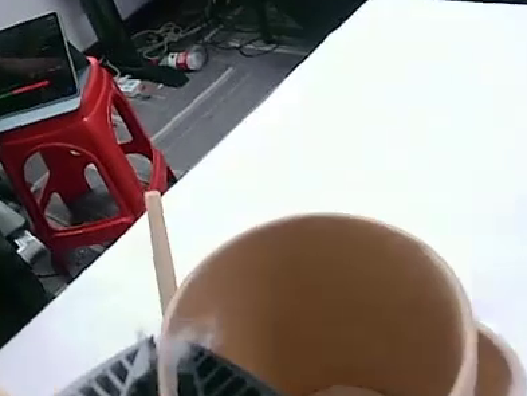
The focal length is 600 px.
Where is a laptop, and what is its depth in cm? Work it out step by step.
Pixel: (19, 73)
Edge pixels: (2, 29), (32, 122)
Span in the image = sqrt((32 - 2)**2 + (122 - 29)**2) = 98 px
True span ~ 20.4 cm
Depth = focal length * true span / span in the image = 600 * 20.4 / 98 = 124.9 cm
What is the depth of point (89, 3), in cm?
207.4
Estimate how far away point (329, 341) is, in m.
0.200
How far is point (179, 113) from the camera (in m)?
1.932
